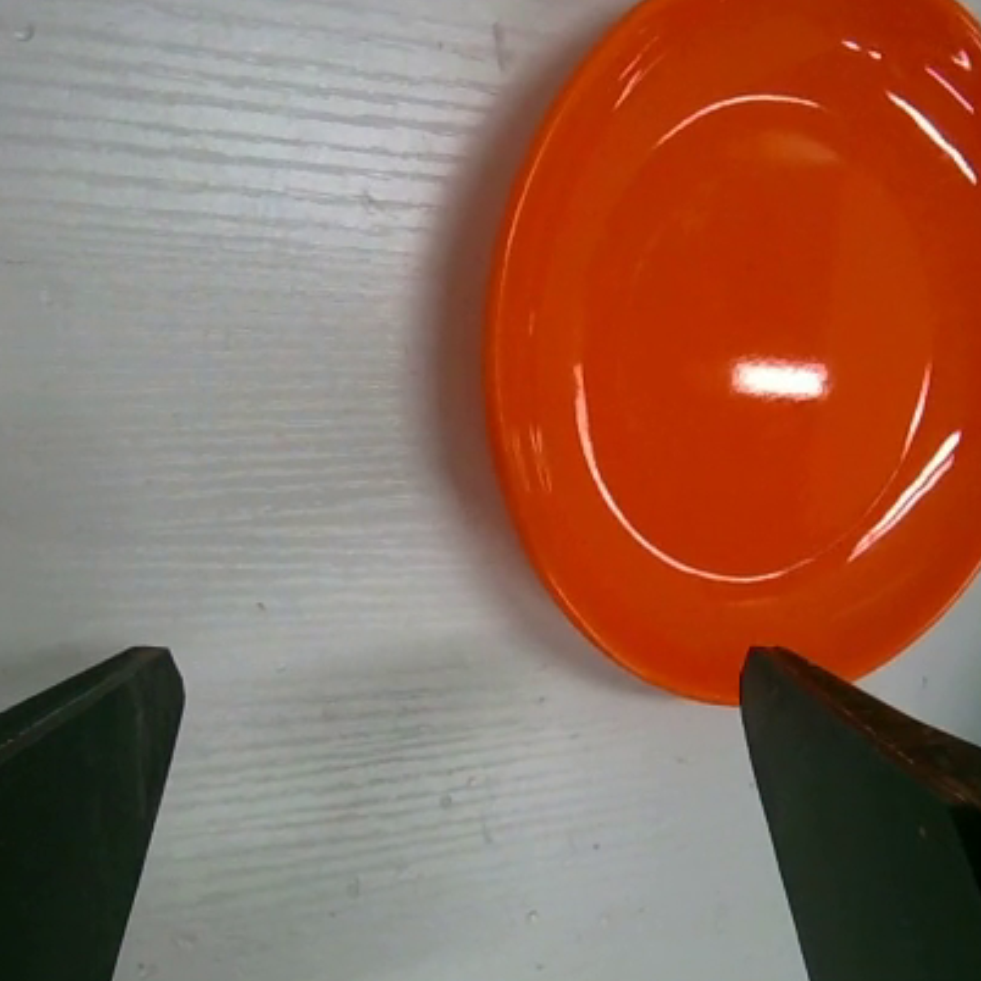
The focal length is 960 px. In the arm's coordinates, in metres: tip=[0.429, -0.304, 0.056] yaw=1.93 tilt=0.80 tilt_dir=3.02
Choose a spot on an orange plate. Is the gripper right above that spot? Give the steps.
Orange plate: at (779, 330)
Going straight down, the gripper lands at: (378, 614)
Error right in the image ~ 0.088 m
Error up in the image ~ 0.053 m
Image right, in the arm's axes = (cos(yaw), sin(yaw)) = (cos(1.93), sin(1.93)) = (-0.352, 0.936)
Image up, in the arm's axes = (-sin(yaw), cos(yaw)) = (-0.936, -0.352)
Move = error right * image right + error up * image up = 0.088 * (-0.352, 0.936) + 0.053 * (-0.936, -0.352) = (-0.081, 0.064) m
Goal = tip + move = (0.429, -0.304) + (-0.081, 0.064) = (0.348, -0.240) m
Distance to move = sqrt((-0.081)**2 + 0.064**2) = 0.103 m
Lined up (within 0.02 m)? 0.103 >= 0.02, so no
